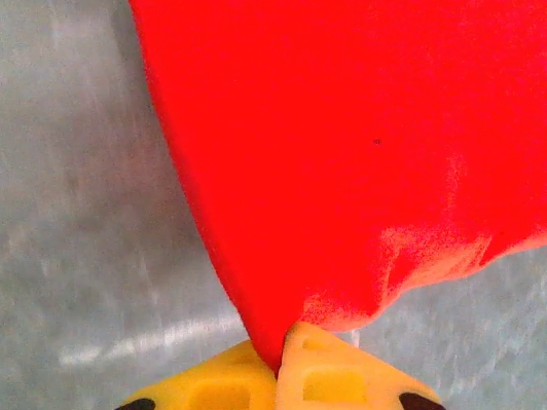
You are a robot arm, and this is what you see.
Checking: how far is the spot at (69, 138) from my camera right now?
=> 11.5 centimeters.
camera distance: the spot at (519, 278) less than the spot at (355, 25)? Write 1 for yes and 0 for no.
=> 0
How far is the spot at (33, 213) to the spot at (355, 25)?
=> 11.7 centimeters.
For this image, is the camera closer to the spot at (460, 387) or not, when compared with the spot at (544, 27)? Write 1 for yes and 0 for no.
=> 0
Depth to the spot at (33, 213), please.
=> 11.5 centimeters.
Depth of the spot at (199, 91) from the viewer?
=> 12.2 centimeters.
how far is the spot at (460, 387) from the spot at (199, 91) in real life
=> 17.5 centimeters.
Using depth, how far is the spot at (544, 27) from the spot at (69, 138)?
=> 18.0 centimeters.
